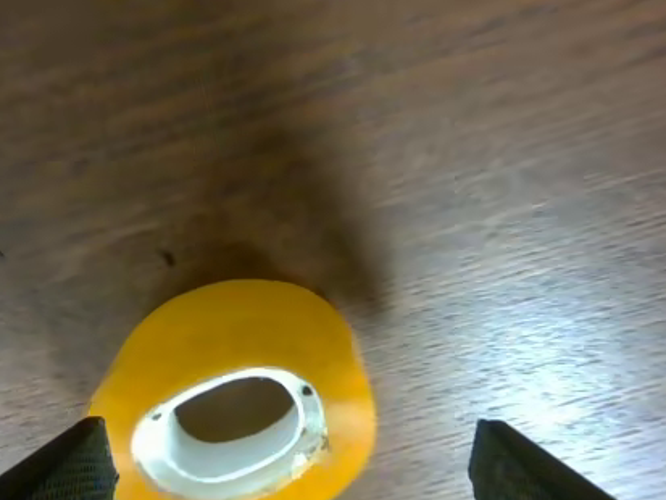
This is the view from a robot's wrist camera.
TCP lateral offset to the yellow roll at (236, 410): Left: 1.4cm.
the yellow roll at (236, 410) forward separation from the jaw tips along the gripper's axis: 2.4cm.
